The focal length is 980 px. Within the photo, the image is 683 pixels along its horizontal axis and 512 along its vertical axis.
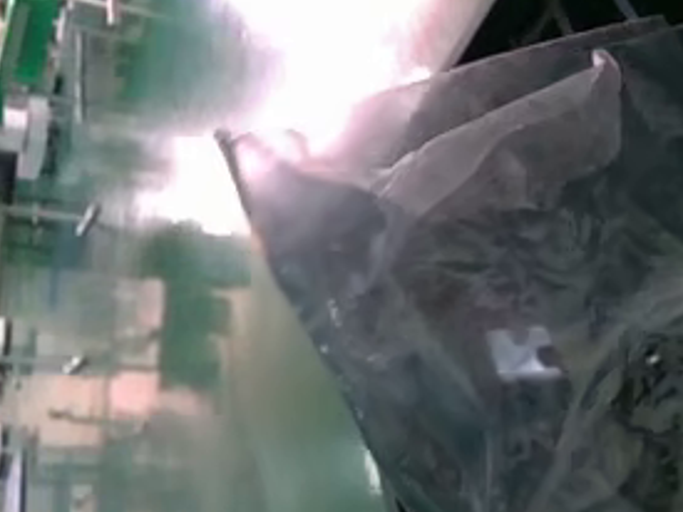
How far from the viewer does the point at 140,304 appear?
4.97m

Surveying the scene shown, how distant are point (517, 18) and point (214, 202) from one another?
11.641ft

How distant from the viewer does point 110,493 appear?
501.6cm

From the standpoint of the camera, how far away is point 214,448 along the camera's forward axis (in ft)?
12.15

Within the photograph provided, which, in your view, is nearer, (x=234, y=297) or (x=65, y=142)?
(x=234, y=297)

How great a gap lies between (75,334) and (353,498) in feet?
13.08

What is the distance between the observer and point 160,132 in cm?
493.4

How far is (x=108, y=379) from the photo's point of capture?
5.36m

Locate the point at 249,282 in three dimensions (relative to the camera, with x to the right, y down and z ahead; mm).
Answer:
(-331, 92, 3618)

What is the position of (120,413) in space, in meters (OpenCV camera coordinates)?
(-1.105, 0.789, 5.037)

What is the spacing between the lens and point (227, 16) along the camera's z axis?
4070 millimetres

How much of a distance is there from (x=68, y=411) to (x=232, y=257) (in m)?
2.83

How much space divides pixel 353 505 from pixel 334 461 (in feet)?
0.60

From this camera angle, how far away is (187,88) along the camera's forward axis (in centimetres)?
456.5

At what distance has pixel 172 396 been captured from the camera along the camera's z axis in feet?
14.08

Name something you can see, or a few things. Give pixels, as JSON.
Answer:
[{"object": "packaging", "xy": [609, 334]}]
